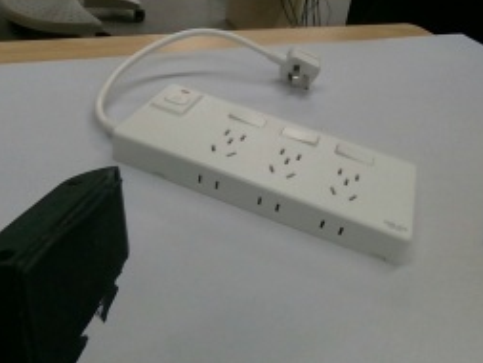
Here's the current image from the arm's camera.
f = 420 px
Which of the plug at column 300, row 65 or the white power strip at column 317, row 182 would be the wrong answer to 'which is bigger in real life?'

the plug

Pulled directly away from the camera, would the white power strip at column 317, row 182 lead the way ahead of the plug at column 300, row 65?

no

